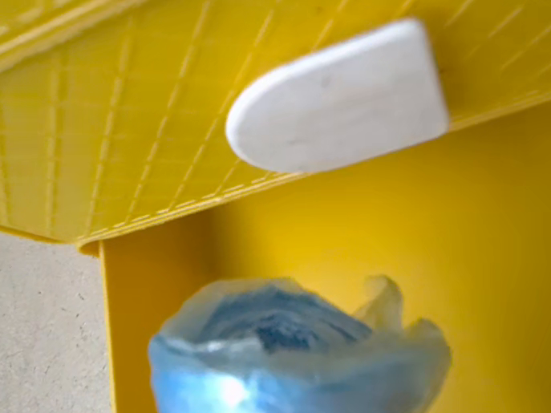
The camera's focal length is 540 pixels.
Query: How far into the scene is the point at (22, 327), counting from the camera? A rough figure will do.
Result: 10 inches
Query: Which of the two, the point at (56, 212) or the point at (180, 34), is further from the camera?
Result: the point at (56, 212)
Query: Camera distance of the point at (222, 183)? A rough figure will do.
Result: 5 inches
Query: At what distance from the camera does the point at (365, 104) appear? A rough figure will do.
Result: 4 inches
